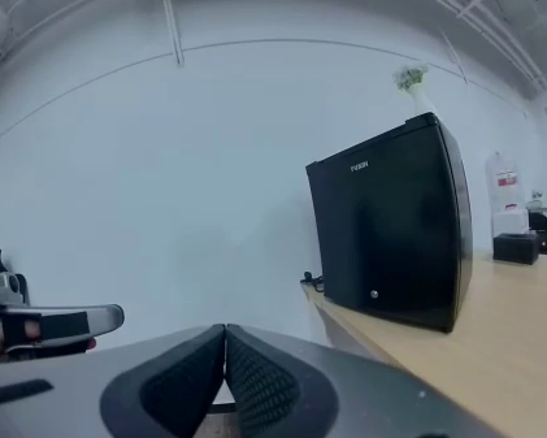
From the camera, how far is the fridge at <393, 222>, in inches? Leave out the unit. 18.6
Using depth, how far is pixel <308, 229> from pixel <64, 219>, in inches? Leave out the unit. 52.7
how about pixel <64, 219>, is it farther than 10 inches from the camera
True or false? true
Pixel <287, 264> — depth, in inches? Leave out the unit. 37.2
